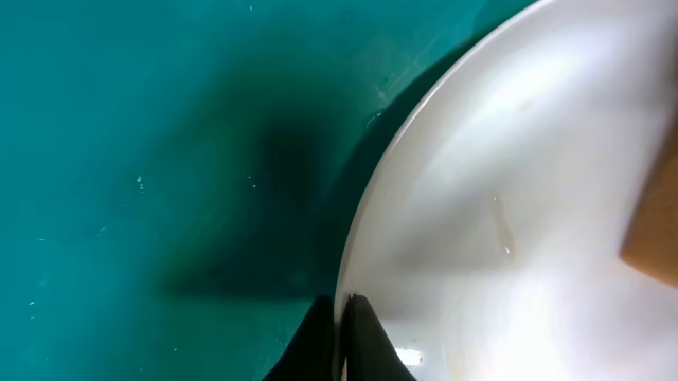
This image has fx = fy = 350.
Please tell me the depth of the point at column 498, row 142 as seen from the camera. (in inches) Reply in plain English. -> The distance from the camera to the point at column 498, row 142 is 3.8 in.
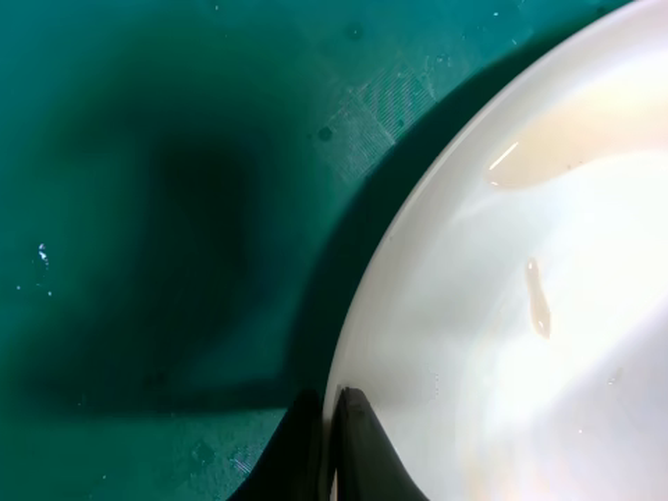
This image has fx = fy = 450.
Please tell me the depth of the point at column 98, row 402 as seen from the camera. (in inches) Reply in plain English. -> The distance from the camera to the point at column 98, row 402 is 3.8 in.
